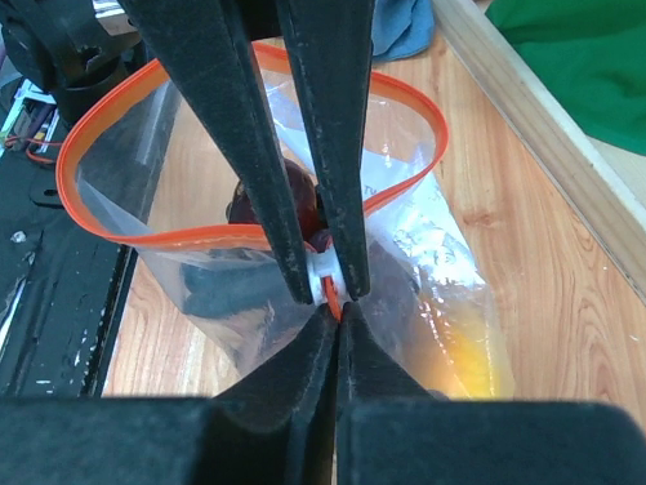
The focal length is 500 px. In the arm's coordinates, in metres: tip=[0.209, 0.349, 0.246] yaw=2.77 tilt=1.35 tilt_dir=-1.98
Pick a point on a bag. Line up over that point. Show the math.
Bag: at (147, 181)
Going straight down, the gripper lands at: (340, 314)
Gap right in the picture ≈ -0.144 m
Gap up in the picture ≈ 0.197 m
Picture right, in the arm's axes = (cos(yaw), sin(yaw)) = (cos(2.77), sin(2.77)) = (-0.932, 0.363)
Picture up, in the arm's axes = (-sin(yaw), cos(yaw)) = (-0.363, -0.932)
Move = gap right · picture right + gap up · picture up = -0.144 · (-0.932, 0.363) + 0.197 · (-0.363, -0.932) = (0.063, -0.236) m
Target = tip + move = (0.209, 0.349) + (0.063, -0.236) = (0.272, 0.113) m
Distance to move = √(0.063² + (-0.236)²) = 0.244 m
Lined up to begin with (within 0.02 m)? 0.244 ≥ 0.02, so no
